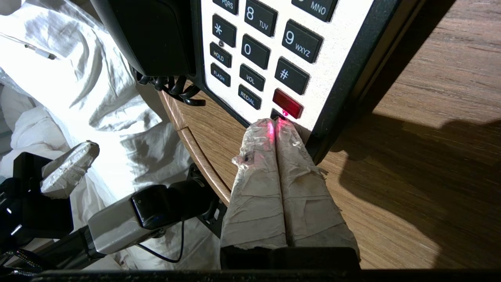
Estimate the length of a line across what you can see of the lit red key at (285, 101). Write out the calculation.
Real size ≈ 1.4 cm
Edge pixels: (274, 94), (301, 113)
Apparent size = √((301 − 274)² + (113 − 94)²) = 33 px
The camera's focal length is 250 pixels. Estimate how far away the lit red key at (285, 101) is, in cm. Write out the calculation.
Distance = focal length × real size ÷ apparent size = 250 × 1.4 ÷ 33 = 10.6 cm
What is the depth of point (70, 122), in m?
0.535
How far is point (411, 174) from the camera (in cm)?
11.6
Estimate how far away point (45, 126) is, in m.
1.153
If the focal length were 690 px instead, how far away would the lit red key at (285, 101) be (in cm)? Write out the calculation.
Distance = focal length × real size ÷ apparent size = 690 × 1.4 ÷ 33 = 29.3 cm
